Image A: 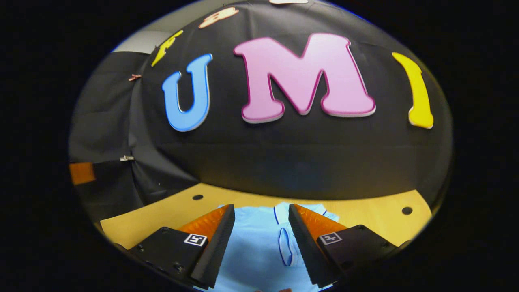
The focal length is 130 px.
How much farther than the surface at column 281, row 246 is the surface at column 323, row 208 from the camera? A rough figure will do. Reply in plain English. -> 5 inches farther.
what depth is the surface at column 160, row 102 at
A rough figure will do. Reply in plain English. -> That's 18 inches.
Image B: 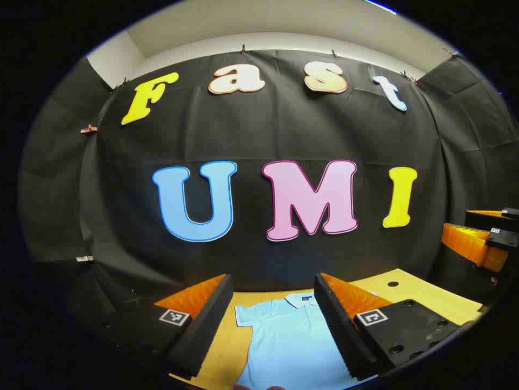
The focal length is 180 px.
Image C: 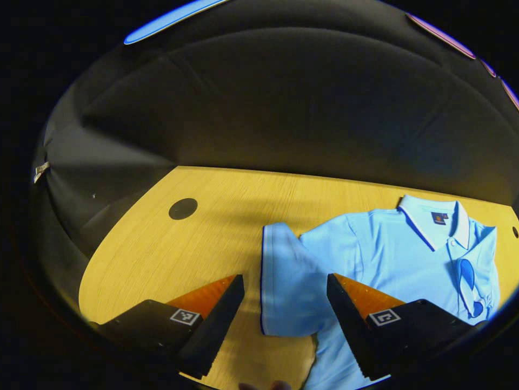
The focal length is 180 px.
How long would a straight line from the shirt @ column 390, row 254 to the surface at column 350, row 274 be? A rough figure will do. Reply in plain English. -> Roughly 3 inches.
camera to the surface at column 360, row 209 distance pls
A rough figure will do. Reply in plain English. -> Close to 9 inches.
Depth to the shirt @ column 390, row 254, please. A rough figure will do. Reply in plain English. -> 7 inches.
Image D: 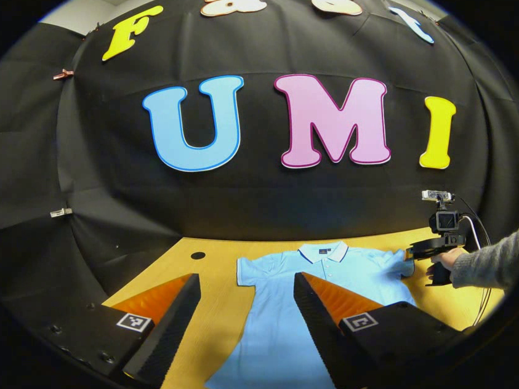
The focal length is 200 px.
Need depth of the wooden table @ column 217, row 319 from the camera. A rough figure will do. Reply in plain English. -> I'd estimate 13 inches.
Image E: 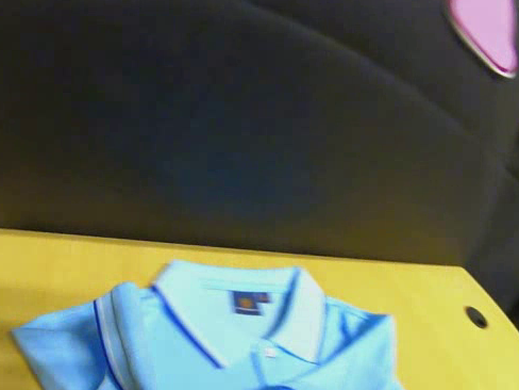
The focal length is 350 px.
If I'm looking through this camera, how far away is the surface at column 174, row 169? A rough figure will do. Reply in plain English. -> Around 9 inches.
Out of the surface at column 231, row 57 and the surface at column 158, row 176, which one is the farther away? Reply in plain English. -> The farther one is the surface at column 158, row 176.
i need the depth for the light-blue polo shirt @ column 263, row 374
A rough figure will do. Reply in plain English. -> Its depth is about 9 inches.
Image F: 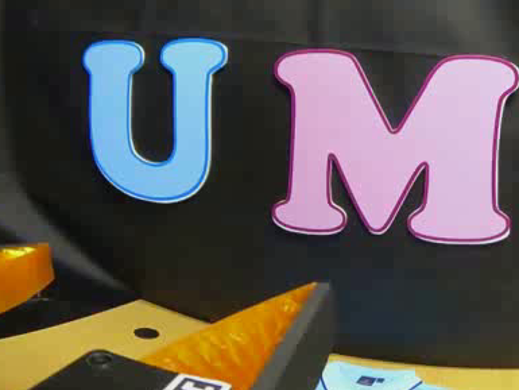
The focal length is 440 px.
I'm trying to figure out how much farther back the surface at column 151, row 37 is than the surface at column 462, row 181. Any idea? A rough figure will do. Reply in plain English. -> 6 inches.
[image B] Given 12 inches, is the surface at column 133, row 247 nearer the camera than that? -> no
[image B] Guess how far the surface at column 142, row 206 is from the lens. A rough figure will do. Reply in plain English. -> The surface at column 142, row 206 sits about 23 inches away.
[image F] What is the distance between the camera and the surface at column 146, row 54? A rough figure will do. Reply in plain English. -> That's 27 inches.
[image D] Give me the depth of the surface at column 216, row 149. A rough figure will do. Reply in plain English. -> Roughly 21 inches from the viewpoint.
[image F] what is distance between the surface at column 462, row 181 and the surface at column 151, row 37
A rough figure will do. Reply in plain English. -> Close to 21 inches.
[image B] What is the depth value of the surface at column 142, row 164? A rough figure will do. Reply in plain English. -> The camera is 23 inches from the surface at column 142, row 164.
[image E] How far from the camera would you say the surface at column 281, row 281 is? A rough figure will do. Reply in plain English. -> Depth: 13 inches.
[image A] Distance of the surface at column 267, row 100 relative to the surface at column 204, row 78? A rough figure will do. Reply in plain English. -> That's roughly 10 inches.
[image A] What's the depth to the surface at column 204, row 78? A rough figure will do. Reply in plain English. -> 14 inches.
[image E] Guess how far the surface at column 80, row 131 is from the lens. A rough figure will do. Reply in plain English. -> Approximately 8 inches.
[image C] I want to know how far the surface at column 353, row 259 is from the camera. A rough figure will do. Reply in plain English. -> The surface at column 353, row 259 sits about 7 inches away.
